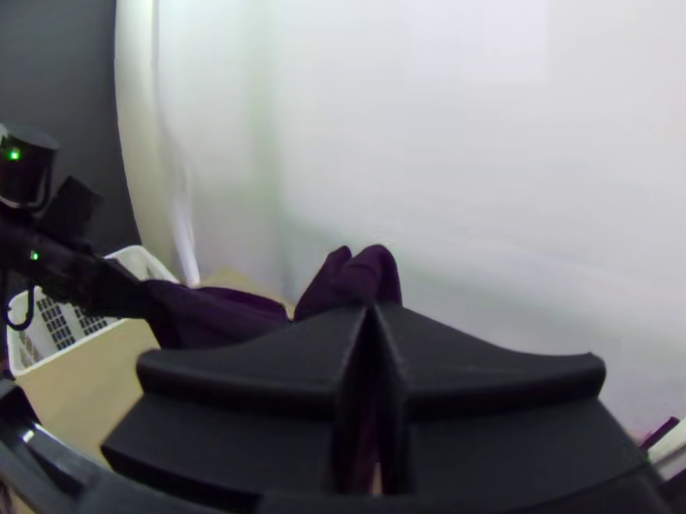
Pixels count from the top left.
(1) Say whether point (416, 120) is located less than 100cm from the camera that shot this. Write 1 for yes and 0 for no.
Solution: 1
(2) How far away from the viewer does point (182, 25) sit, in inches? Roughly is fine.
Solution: Its depth is about 27in.
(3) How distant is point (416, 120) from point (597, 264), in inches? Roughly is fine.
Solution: It comes to 14in.
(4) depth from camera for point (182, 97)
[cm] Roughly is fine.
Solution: Approximately 81cm.
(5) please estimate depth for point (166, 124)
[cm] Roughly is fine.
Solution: It's 92cm away.
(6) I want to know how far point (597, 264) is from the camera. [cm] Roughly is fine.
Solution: 37cm, roughly.
